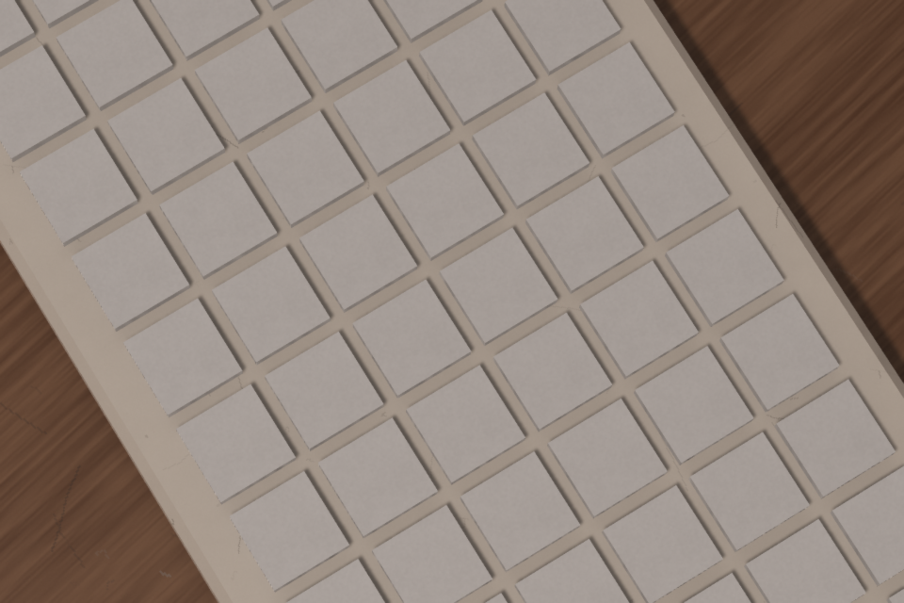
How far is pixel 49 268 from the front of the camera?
0.617 m

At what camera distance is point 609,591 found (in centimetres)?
60.4

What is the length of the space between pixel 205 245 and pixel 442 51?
5.8 cm

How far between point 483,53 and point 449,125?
0.050 ft

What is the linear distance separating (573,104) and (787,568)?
0.315ft

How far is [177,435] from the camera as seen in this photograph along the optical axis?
61.1 cm

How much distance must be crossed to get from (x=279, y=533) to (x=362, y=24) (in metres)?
0.098

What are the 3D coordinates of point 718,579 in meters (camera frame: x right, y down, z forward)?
(0.049, 0.051, 0.608)

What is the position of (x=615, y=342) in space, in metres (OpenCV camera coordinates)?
(0.030, 0.008, 0.614)

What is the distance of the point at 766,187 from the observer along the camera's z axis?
62.4cm

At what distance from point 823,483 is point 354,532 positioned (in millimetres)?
87

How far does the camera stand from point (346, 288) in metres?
0.615

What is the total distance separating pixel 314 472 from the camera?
0.610 m

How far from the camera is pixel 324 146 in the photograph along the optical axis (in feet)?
2.035

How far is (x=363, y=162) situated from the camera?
2.043 feet

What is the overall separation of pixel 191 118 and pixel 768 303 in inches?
4.47

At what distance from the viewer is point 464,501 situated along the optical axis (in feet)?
1.992

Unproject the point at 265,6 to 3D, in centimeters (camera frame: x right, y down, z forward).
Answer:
(-3.6, -5.6, 62.9)
